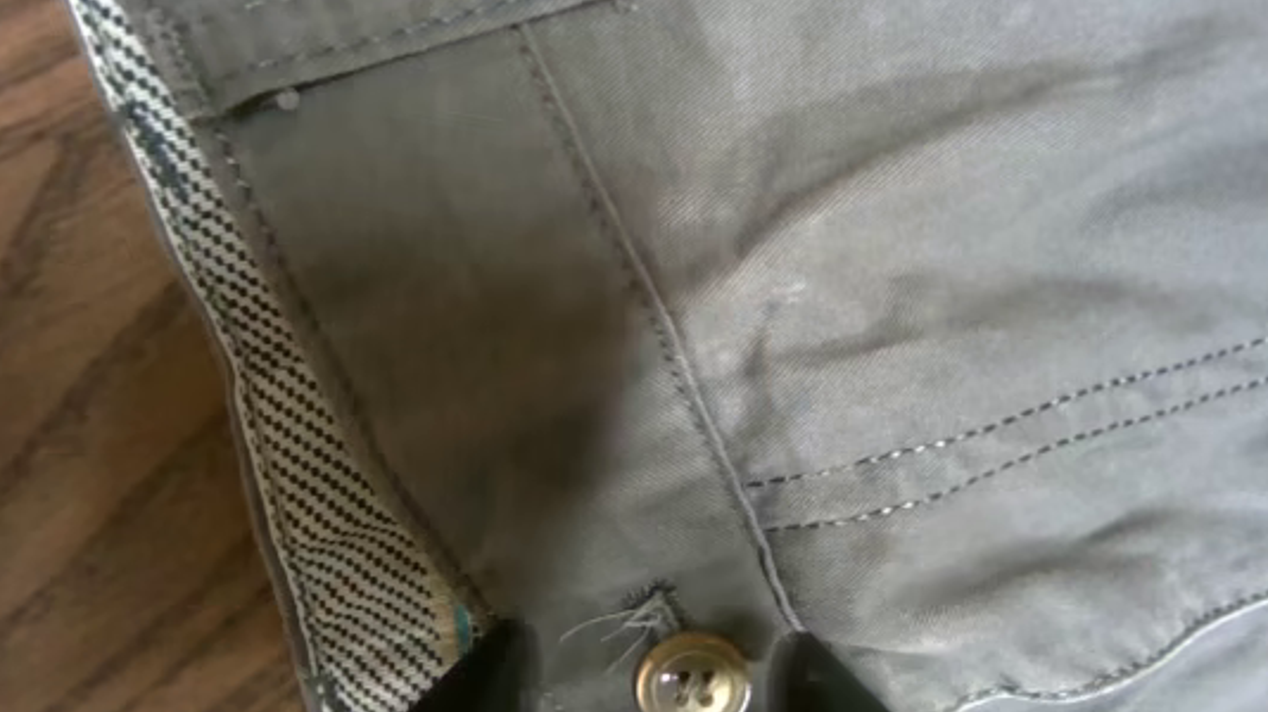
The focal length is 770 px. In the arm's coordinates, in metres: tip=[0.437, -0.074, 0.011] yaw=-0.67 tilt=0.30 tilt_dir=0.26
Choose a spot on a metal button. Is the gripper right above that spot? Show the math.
Metal button: pixel (692, 672)
Going straight down, the gripper lands at: (635, 607)
Offset right in the image ≈ 0.009 m
Offset up in the image ≈ -0.011 m
Image right, in the arm's axes = (cos(yaw), sin(yaw)) = (cos(-0.67), sin(-0.67)) = (0.784, -0.621)
Image up, in the arm's axes = (-sin(yaw), cos(yaw)) = (0.621, 0.784)
Move = offset right * image right + offset up * image up = 0.009 * (0.784, -0.621) + (-0.011) * (0.621, 0.784) = (0.000, -0.014) m
Target = tip + move = (0.437, -0.074) + (0.000, -0.014) = (0.437, -0.088) m
Distance to move = sqrt(0.000^2 + (-0.014)^2) = 0.014 m
Lined up (within 0.02 m)? 0.014 < 0.02, so yes
